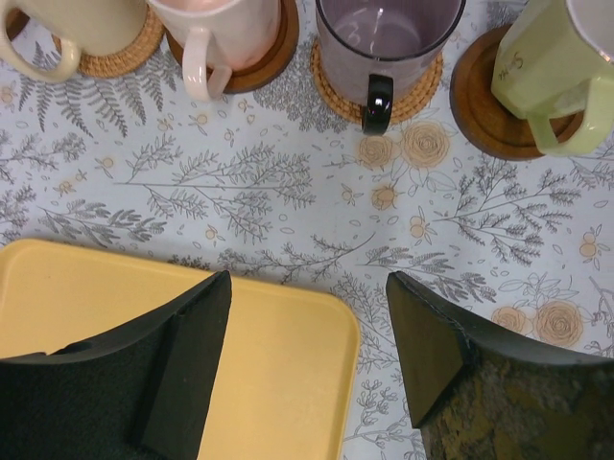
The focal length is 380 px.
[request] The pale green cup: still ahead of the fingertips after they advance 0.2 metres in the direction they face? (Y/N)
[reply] N
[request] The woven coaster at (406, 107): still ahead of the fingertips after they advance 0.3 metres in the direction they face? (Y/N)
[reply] N
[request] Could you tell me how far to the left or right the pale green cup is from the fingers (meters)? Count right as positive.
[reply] 0.136
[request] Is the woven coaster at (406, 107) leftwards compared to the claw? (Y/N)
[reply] N
